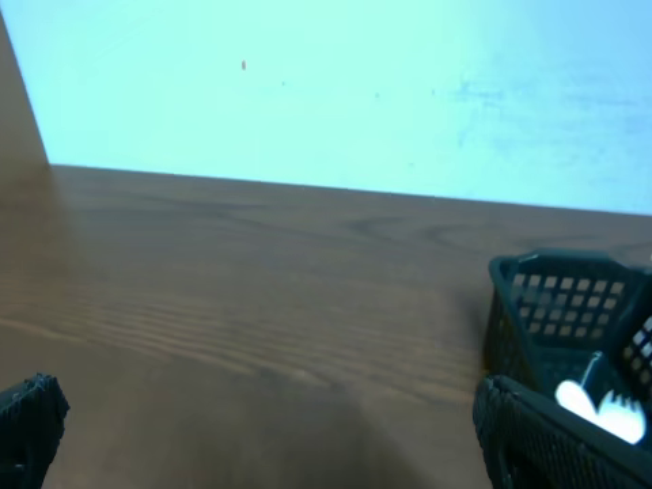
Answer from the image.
**Question:** Could you tell me the side and height adjustment to line the gripper up with the fork near (621, 420)?
1) 25 cm to the left / 17 cm up
2) 25 cm to the right / 17 cm down
3) 25 cm to the right / 17 cm up
4) 25 cm to the left / 17 cm down
**Answer:** 2

**Question:** How far should the end effector advance along its axis to be level with the fork near (621, 420)?
1) 7 cm
2) 15 cm
**Answer:** 2

**Question:** The black basket near (582, 304), left or right of the fingertips, and how much?
1) 26 cm to the right
2) 26 cm to the left
**Answer:** 1

**Question:** How far away along the pointing direction is the black basket near (582, 304) from the gripper fingertips?
1) 6 cm
2) 12 cm
3) 3 cm
4) 22 cm
**Answer:** 4

